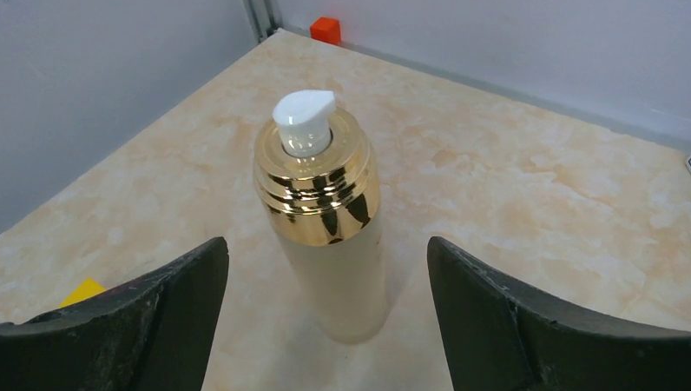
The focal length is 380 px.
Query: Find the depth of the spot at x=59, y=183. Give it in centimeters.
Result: 37.4 cm
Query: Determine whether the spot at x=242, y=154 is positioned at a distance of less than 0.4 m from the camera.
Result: yes
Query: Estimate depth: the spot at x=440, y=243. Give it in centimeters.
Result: 13.8 cm
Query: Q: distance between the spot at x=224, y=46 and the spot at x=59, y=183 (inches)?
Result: 9.5 in
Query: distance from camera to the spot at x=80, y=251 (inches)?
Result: 10.9 in
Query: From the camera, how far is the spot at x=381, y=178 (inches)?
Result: 11.4 in
